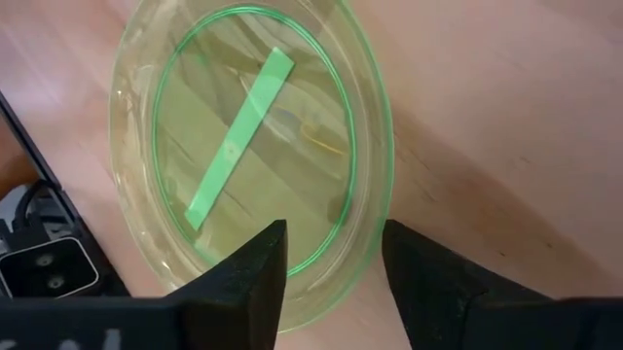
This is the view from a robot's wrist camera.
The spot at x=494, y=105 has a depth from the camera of 8 cm.
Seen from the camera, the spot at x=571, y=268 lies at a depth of 8 cm.
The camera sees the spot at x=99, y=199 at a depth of 21 cm.
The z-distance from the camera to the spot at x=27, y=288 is 19 cm.
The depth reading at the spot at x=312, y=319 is 13 cm.
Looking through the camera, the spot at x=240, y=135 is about 14 cm away.
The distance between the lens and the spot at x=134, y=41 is 17 cm.
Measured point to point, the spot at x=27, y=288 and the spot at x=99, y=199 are 6 cm apart.
